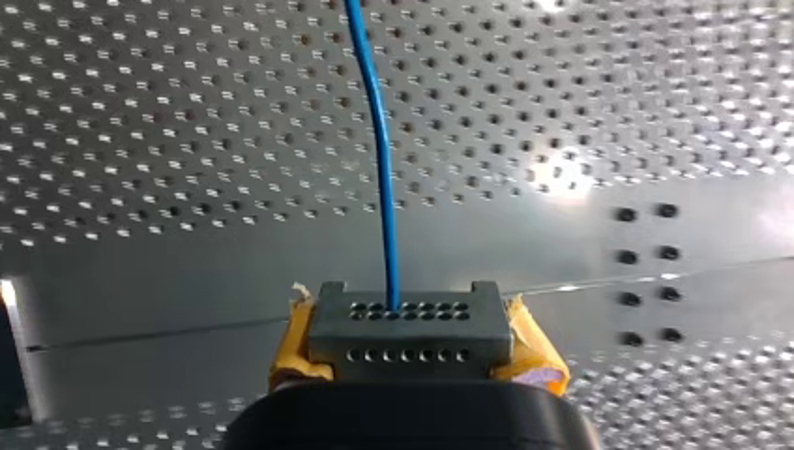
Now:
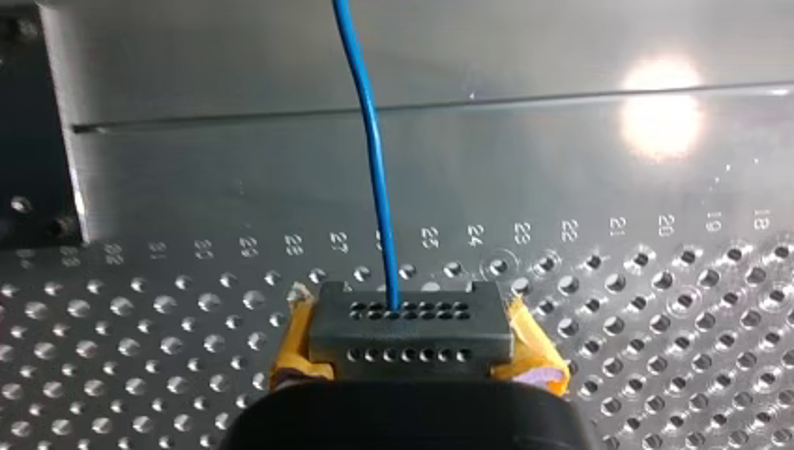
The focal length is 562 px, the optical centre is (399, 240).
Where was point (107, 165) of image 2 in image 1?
[50, 372]
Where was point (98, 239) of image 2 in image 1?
[47, 417]
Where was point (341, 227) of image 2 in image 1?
[207, 398]
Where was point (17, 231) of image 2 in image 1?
out of view
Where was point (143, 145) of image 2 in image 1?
[74, 358]
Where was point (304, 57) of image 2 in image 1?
[178, 299]
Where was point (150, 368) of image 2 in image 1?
out of view
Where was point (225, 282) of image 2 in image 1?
[131, 440]
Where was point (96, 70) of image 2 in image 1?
[43, 315]
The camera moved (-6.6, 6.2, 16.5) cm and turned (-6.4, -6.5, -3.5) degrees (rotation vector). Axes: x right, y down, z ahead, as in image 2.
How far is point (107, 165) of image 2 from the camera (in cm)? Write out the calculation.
In image 1: (50, 372)
Lens distortion: small
Corrected for the turn = (50, 372) rotated by (6.4, 6.5, 3.5) degrees = (133, 283)
Shift in y = 283 - 165 = 118 px
Pixels from centre = 283 - 240 = 43 px
Depth = (focal length * move down - pixels from centre * move ahead) / shift = (562 * 6.2 - 43 * 16.5) / 118 = (3484.4 - 709.5) / 118 = 2774.9 / 118 = 23.5 cm
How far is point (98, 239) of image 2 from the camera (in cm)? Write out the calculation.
In image 1: (47, 417)
Lens distortion: small
Corrected for the turn = (47, 417) rotated by (6.4, 6.5, 3.5) degrees = (130, 324)
Shift in y = 324 - 239 = 85 px
Pixels from centre = 324 - 240 = 84 px
Depth = (focal length * move down - pixels from centre * move ahead) / shift = (562 * 6.2 - 84 * 16.5) / 85 = (3484.4 - 1386) / 85 = 2098.4 / 85 = 24.7 cm
